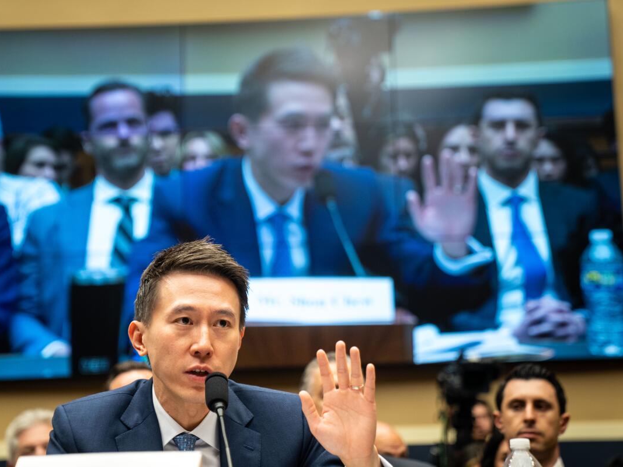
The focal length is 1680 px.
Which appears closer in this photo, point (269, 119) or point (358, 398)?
point (358, 398)

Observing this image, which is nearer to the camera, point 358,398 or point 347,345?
point 358,398

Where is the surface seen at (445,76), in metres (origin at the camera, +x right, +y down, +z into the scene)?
(0.97, -1.13, 12.16)

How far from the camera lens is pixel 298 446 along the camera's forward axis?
3793mm

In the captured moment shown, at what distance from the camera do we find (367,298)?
457 inches

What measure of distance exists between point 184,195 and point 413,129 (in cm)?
169

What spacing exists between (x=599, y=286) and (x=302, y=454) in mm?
7970

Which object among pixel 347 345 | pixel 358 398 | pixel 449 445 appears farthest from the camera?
pixel 347 345

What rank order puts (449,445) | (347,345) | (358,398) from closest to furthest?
(358,398) → (449,445) → (347,345)

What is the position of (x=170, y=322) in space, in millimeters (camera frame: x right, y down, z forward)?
(-299, 189, 3567)

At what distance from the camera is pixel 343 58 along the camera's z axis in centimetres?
1220

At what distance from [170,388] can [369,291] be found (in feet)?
26.5

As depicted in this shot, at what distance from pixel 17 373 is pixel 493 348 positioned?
3294mm

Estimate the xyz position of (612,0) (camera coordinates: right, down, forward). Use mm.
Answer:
(2272, -1762, 12718)

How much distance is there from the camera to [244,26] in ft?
40.8

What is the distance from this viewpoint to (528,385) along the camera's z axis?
675 centimetres

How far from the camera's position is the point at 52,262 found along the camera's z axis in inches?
466

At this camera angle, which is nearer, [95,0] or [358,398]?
[358,398]

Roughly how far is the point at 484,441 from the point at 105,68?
18.8ft

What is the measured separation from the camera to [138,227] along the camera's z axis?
470 inches

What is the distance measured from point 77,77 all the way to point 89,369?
2244 millimetres

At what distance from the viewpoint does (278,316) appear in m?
11.6

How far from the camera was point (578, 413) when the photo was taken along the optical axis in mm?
11715
